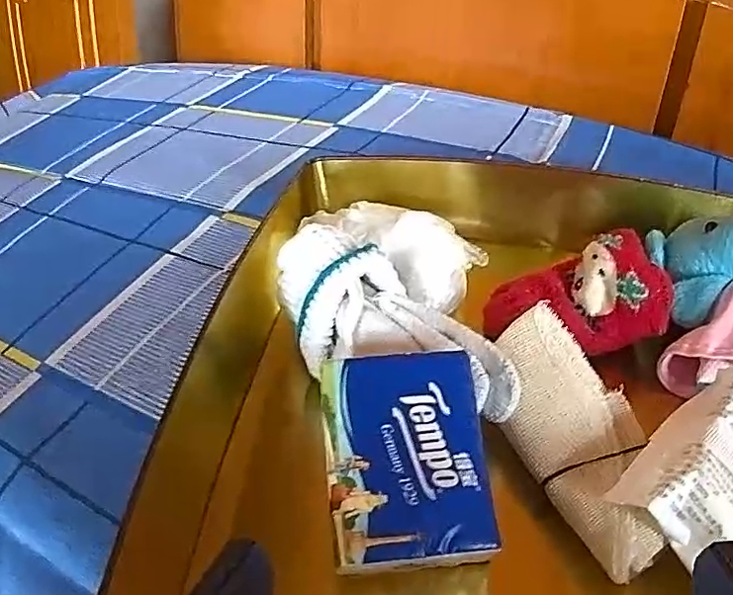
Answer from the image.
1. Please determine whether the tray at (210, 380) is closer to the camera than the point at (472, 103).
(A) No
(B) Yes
B
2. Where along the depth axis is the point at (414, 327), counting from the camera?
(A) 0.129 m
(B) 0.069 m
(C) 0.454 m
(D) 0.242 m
D
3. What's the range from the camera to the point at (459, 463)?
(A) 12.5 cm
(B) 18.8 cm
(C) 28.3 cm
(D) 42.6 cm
B
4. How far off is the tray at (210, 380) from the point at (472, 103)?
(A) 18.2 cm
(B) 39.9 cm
B
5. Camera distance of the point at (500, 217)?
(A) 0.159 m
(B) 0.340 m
B
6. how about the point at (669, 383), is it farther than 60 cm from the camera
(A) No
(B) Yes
A
